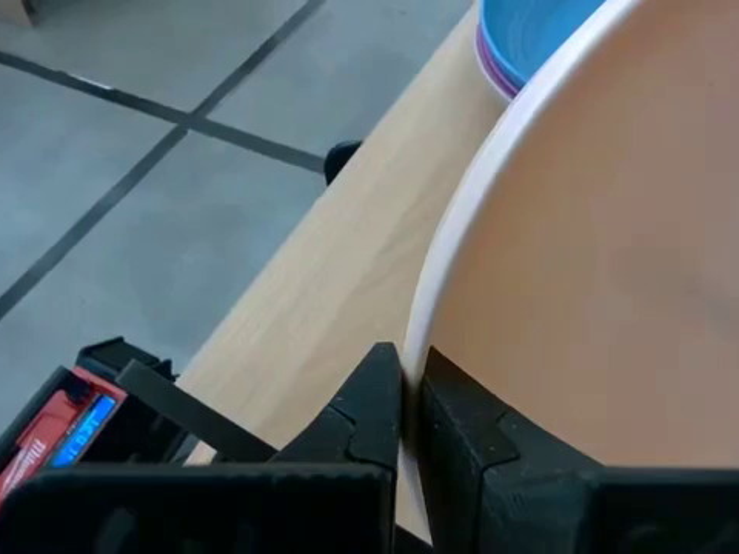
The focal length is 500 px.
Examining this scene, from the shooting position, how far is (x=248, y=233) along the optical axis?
1569mm

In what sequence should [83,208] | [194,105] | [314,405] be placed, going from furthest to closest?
1. [194,105]
2. [83,208]
3. [314,405]

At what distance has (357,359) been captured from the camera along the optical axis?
8.59 inches

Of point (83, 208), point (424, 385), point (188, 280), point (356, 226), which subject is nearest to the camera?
point (424, 385)

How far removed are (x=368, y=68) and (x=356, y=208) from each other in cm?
190.0

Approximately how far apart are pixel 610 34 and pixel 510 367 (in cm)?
7.0

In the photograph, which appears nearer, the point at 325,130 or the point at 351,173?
the point at 351,173

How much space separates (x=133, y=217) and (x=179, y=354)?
0.58 metres

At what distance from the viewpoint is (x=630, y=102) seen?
0.10m

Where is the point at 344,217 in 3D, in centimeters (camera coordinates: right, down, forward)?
(-1.3, -3.1, 26.4)

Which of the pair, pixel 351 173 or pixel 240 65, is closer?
pixel 351 173

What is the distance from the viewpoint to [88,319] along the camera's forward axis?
4.736 feet

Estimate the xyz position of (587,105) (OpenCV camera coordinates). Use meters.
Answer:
(0.043, -0.034, 0.098)

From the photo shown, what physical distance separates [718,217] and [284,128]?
1837 mm

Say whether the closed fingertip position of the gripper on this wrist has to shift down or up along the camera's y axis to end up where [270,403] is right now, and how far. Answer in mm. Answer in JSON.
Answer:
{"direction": "down", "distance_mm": 34}

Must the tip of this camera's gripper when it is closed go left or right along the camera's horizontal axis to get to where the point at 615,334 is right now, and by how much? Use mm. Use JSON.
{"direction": "right", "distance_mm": 53}

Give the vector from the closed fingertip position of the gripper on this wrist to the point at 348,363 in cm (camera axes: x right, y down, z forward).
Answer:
(-1.8, 1.8, 10.8)

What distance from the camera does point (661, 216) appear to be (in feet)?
0.39

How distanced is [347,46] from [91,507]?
2275 millimetres

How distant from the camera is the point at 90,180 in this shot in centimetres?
177.5

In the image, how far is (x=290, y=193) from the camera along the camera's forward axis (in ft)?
5.42

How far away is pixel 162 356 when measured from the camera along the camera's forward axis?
53.23 inches

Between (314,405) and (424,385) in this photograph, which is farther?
(314,405)

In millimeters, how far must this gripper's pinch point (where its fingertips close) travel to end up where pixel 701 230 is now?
80

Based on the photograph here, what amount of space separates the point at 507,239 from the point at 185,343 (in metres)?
1.39

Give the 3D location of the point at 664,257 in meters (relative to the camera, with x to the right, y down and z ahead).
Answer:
(0.072, -0.005, 0.123)

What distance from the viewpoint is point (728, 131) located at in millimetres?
112
